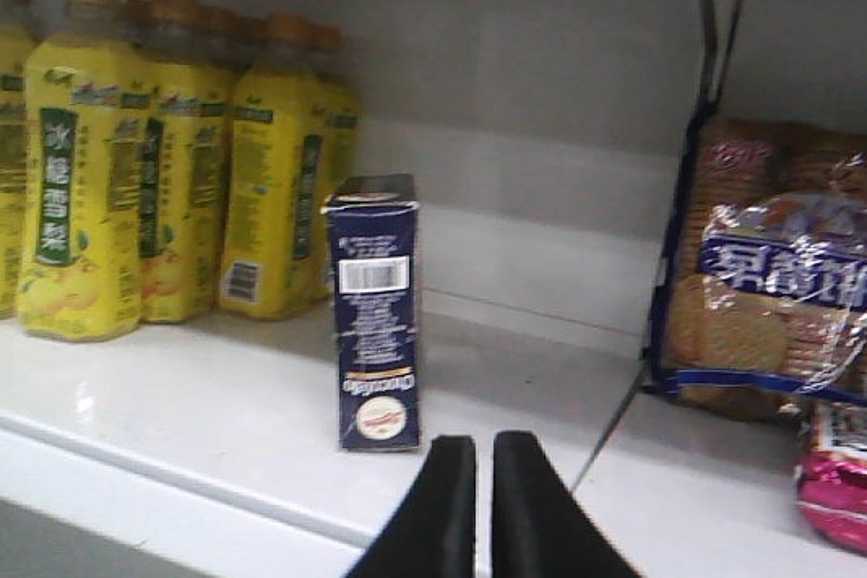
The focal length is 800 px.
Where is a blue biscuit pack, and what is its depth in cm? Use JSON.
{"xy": [374, 211], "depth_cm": 36.8}
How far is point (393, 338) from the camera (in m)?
0.379
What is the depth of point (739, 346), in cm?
49.5
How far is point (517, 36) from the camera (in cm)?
62.9
